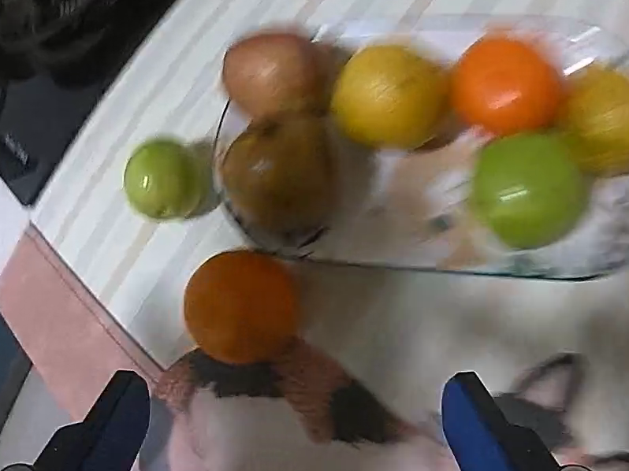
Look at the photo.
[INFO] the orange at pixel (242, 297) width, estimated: 0.061 m
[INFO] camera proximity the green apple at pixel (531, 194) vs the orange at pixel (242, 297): the green apple
